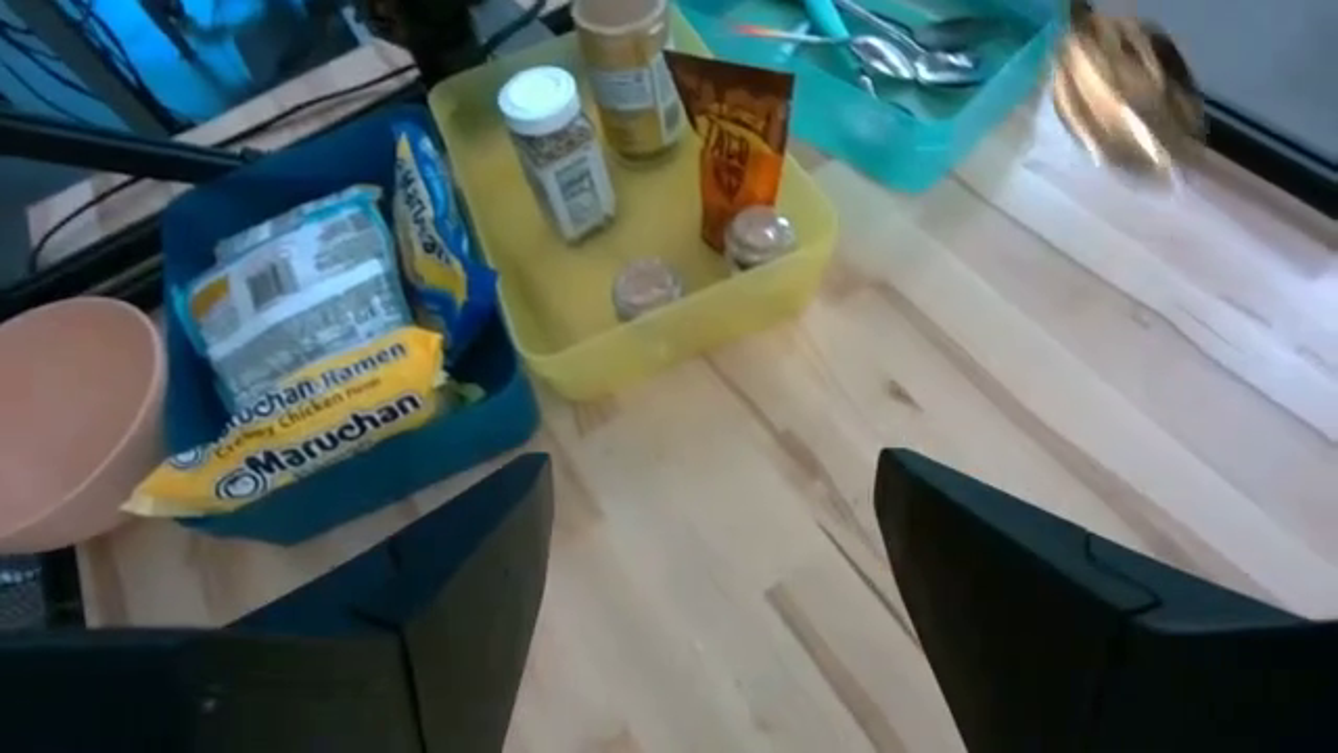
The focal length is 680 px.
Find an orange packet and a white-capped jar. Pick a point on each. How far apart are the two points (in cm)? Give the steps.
Orange packet: at (736, 95), depth ≈ 36.1 cm
White-capped jar: at (555, 137), depth ≈ 38.4 cm
Difference across the image ≈ 10.1 cm
Depth difference = 38.4 − 36.1 = 2.3 cm
Straight-line distance = √(difference across the image² + depth difference²) = √(10.1² + 2.3²) = 10.4 cm
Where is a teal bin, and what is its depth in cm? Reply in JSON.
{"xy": [904, 137], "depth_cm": 41.3}
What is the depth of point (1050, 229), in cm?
42.1
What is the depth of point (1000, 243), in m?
0.42
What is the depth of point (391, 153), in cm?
47.1
